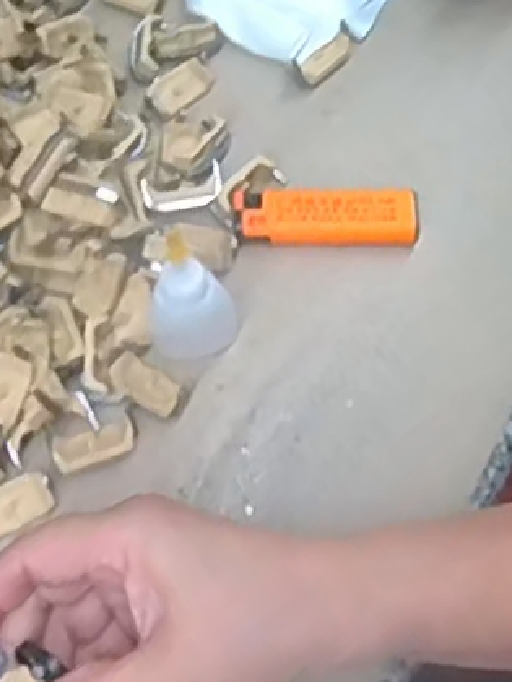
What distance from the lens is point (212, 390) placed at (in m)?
0.401

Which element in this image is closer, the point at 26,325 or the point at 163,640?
the point at 163,640

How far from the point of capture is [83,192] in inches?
15.29

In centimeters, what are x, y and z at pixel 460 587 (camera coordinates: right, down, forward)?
(6.6, 7.8, 32.9)

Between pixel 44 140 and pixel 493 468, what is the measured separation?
225 mm

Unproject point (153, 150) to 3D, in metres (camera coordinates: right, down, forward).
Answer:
(-0.047, -0.087, 0.427)

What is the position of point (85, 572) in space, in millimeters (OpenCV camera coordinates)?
(-56, 73, 328)

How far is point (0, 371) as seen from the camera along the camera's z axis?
379mm

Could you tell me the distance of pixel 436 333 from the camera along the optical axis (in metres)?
0.412

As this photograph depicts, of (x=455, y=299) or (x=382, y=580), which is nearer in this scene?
(x=382, y=580)

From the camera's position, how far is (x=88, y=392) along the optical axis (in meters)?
0.393

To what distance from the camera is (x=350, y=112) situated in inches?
17.56

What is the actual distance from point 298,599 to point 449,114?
235 mm

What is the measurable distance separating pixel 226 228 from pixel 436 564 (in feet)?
0.543

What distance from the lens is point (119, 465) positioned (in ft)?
1.294

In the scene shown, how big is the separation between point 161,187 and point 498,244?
15.3cm

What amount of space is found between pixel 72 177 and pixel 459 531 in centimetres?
20.2

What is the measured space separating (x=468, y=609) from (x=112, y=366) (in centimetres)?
16.2

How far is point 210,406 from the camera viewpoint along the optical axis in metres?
0.399

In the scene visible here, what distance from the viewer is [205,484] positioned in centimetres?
38.8

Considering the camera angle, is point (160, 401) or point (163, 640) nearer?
point (163, 640)
